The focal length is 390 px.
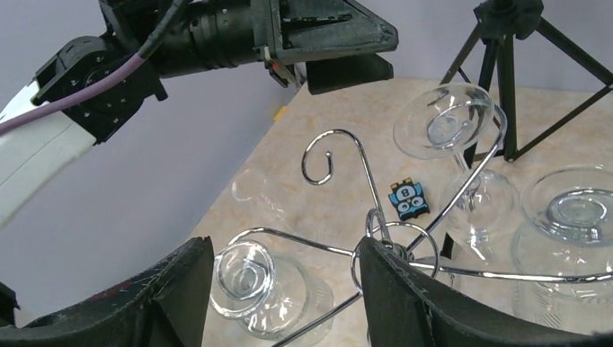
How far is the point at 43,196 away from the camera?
645 mm

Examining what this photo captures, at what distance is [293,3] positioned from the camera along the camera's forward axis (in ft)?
0.891

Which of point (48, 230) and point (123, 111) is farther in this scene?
point (48, 230)

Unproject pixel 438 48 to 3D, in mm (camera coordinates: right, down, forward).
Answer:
(245, -233, 740)

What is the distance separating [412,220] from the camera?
624 mm

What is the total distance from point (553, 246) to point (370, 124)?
60.9 centimetres

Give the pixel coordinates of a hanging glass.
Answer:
[258,283]

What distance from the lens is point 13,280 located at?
0.635 m

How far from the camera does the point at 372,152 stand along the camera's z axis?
749mm

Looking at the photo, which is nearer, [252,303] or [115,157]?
[252,303]

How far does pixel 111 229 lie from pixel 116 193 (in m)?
0.073

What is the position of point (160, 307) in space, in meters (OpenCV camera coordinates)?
(-0.034, 0.031, 0.087)

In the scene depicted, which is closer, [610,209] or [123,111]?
[610,209]

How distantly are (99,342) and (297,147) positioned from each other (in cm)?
79.4

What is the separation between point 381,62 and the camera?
34.8 cm

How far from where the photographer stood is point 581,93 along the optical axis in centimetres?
64.2

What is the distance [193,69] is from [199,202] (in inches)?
23.71

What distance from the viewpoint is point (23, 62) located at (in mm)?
586
